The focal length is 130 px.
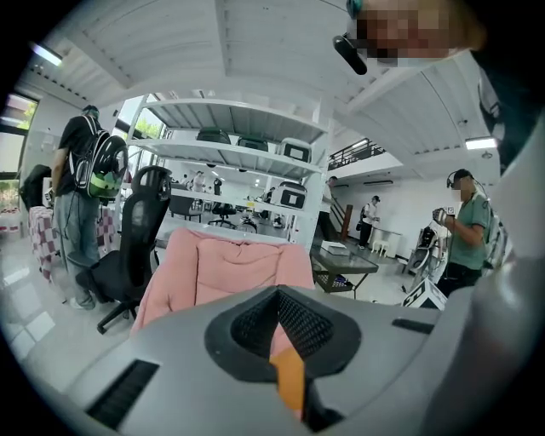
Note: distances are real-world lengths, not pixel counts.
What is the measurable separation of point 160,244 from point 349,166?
5.426 m

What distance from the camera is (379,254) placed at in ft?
10.039

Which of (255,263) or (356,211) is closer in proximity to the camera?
(255,263)

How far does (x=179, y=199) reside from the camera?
1.526m

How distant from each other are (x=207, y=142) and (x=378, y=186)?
5.019 m

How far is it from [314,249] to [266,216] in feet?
14.470

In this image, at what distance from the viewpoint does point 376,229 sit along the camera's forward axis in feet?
11.646

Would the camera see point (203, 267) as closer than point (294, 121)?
Yes

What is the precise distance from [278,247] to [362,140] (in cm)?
508.8

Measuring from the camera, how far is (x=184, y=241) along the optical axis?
47.4 centimetres

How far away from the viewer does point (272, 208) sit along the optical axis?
1.082 metres

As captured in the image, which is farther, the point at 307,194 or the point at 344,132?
the point at 344,132

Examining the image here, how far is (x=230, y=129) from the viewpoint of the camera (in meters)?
1.318

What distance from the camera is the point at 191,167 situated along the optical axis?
5527mm

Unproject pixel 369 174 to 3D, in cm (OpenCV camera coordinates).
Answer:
(311.4, -146.5, 355.9)

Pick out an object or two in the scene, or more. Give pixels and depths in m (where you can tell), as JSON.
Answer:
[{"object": "cushion", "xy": [292, 378]}, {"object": "pink chair", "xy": [221, 268], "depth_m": 0.504}]

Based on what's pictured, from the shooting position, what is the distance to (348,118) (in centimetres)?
158.1

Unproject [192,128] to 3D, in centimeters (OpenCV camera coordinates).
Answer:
(-106.5, -119.2, 130.2)
